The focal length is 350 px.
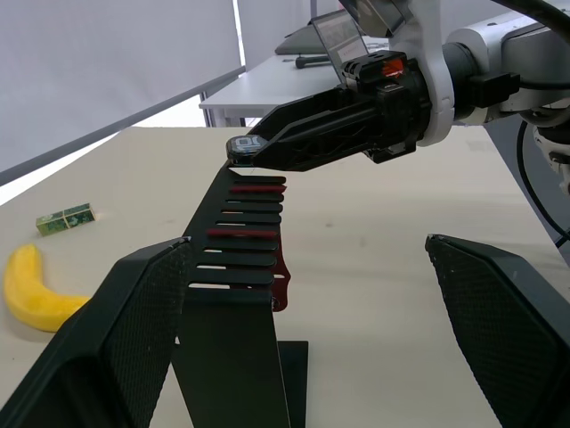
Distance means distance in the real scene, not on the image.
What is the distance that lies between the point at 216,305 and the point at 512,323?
3.57 inches

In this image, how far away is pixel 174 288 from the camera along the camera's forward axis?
87 millimetres

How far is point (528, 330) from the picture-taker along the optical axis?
62 mm

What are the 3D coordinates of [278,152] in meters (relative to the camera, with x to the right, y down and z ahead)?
(-0.002, -0.030, 0.179)

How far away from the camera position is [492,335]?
7.3 cm

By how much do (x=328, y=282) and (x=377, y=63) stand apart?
0.232 meters

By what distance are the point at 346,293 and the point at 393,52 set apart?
0.228 meters

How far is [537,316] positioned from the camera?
0.061m

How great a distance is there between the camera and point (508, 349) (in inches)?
2.68

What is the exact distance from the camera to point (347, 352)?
11.28 inches

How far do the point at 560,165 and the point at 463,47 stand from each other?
0.171 meters

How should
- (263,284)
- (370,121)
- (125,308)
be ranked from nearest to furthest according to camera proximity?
(125,308), (263,284), (370,121)

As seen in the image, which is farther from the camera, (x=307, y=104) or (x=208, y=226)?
(x=307, y=104)

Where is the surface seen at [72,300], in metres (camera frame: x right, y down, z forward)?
(-0.200, 0.084, 0.332)

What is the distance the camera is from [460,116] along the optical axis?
0.674ft

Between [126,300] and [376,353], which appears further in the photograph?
[376,353]

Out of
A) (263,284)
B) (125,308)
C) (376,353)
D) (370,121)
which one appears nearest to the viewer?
(125,308)

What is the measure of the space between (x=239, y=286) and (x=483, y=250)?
0.269 feet

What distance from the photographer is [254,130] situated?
0.716ft

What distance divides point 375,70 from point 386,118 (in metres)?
0.027

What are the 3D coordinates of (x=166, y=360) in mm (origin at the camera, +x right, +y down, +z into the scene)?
(-27, 34, 80)

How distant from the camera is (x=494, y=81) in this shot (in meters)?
0.185

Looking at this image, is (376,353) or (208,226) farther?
(376,353)
